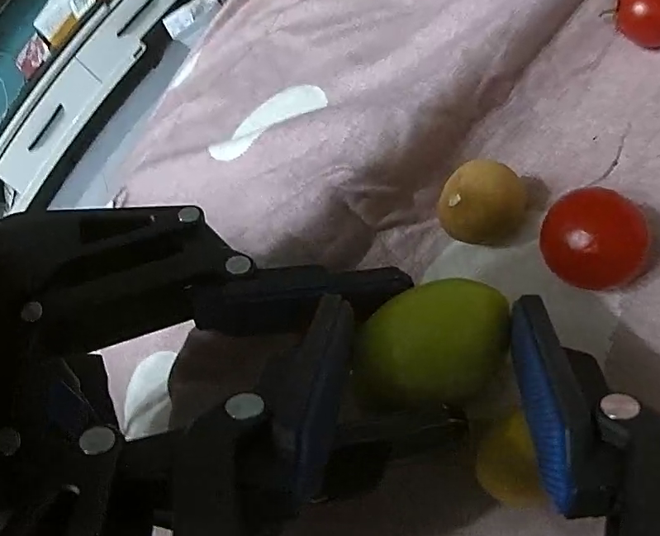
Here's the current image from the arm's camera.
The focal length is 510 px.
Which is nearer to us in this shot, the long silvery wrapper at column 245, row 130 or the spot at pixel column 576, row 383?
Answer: not in the image
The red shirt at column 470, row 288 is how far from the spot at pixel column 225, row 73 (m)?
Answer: not visible
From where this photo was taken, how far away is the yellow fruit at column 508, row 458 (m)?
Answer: ~0.106 m
